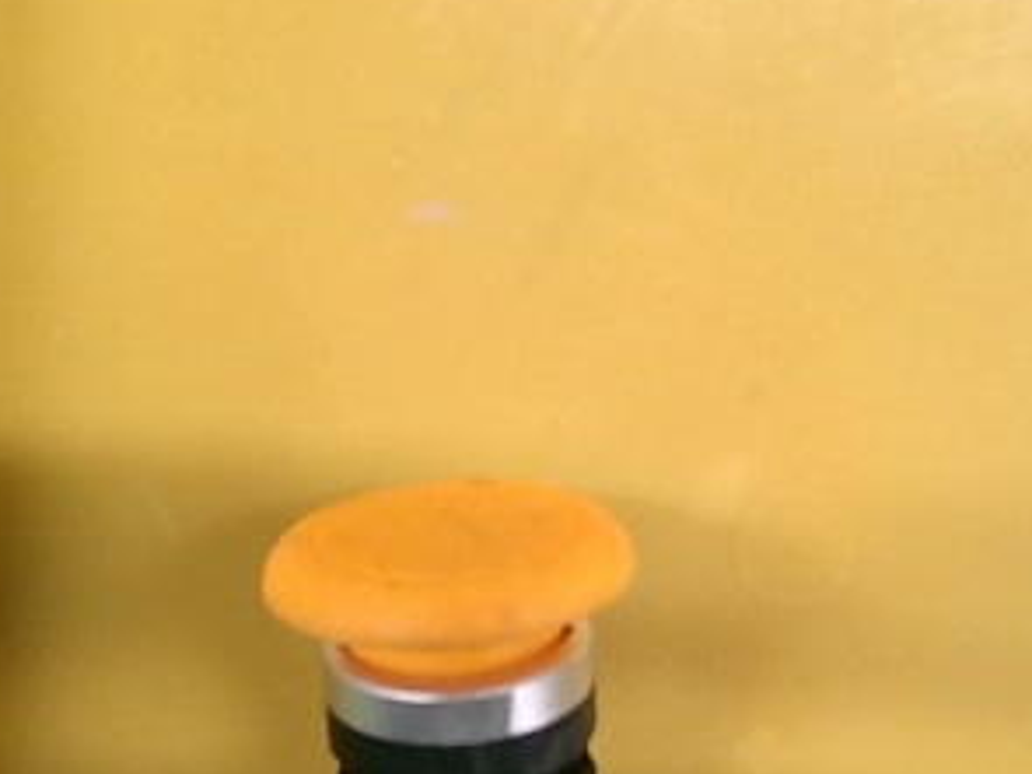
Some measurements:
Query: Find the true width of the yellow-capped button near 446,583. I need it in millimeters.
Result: around 39 millimeters
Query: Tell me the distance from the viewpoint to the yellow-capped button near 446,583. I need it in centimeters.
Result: around 14 centimeters
